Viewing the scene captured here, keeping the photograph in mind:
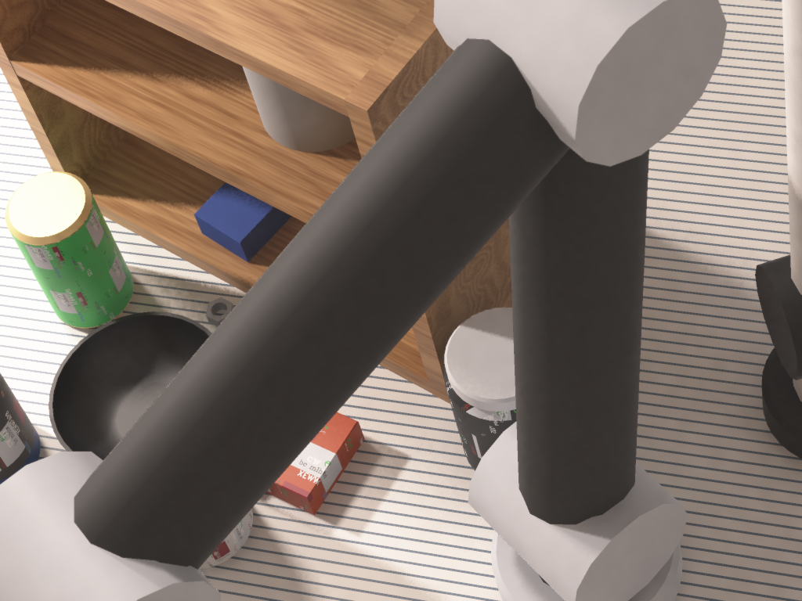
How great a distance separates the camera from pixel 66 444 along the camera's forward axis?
1.522 m

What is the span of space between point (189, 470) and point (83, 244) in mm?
524

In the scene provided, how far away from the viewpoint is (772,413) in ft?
4.755

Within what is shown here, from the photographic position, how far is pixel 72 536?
42.10 inches

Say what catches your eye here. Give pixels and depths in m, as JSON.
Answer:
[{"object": "can", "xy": [70, 249], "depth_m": 1.537}, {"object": "block", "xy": [239, 221], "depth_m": 1.601}]

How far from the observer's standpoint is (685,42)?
0.995m

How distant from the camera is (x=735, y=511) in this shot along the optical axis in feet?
4.753

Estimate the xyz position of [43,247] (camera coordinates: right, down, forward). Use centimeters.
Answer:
(-26.0, -3.8, 152.9)

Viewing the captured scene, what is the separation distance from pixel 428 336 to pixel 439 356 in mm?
26

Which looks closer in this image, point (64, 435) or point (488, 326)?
point (488, 326)

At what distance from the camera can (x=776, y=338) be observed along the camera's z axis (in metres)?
1.388

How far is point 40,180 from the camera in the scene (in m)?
1.554

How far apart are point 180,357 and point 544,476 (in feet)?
1.297

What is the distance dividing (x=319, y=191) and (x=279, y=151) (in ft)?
0.156

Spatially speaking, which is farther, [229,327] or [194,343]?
[194,343]

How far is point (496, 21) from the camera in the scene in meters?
0.997

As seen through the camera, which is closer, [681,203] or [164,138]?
[164,138]

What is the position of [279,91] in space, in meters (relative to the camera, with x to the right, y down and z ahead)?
(-0.080, -0.139, 1.397)
